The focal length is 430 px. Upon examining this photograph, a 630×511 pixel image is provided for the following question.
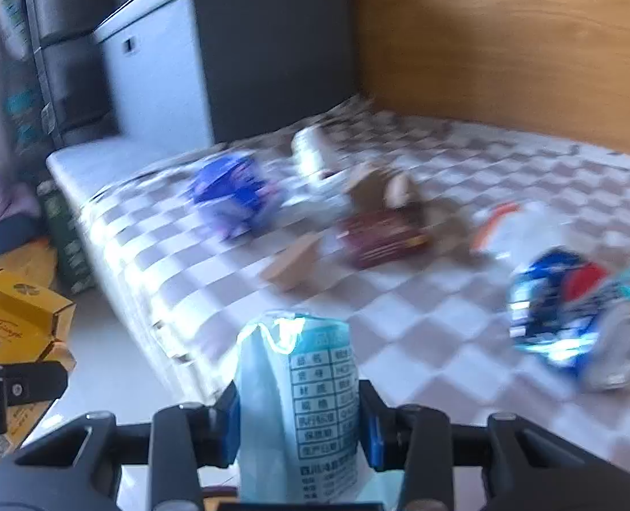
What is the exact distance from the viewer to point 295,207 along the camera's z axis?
0.50 m

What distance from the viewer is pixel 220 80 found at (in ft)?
2.19

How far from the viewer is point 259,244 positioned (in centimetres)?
41.7

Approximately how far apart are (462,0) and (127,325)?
113.6 cm

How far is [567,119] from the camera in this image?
56.5cm

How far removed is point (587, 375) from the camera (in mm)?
206

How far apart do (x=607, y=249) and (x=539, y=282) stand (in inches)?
7.02

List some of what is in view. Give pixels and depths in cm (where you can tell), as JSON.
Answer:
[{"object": "yellow pack", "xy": [14, 320], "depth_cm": 17.9}, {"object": "dark red pack", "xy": [382, 236], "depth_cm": 36.5}, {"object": "grey storage box", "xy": [238, 47], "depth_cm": 66.3}, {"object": "checkered cloth", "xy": [467, 333], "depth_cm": 27.9}, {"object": "crushed blue can", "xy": [571, 311]}, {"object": "clear bottle", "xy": [519, 231]}]

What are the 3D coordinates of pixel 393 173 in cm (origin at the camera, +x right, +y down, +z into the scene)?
(7.6, -8.0, 40.3)

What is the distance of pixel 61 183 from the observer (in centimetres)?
89.4

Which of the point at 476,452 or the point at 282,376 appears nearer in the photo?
the point at 476,452

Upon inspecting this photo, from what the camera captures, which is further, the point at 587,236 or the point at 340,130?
the point at 340,130

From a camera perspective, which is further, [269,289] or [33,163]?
[33,163]

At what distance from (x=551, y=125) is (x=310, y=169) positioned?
41.2 centimetres

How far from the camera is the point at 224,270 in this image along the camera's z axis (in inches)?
15.03

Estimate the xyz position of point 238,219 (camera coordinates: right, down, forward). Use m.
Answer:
(-0.076, -0.036, 0.416)

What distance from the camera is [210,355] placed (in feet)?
0.96

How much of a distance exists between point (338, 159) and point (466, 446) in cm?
45.4
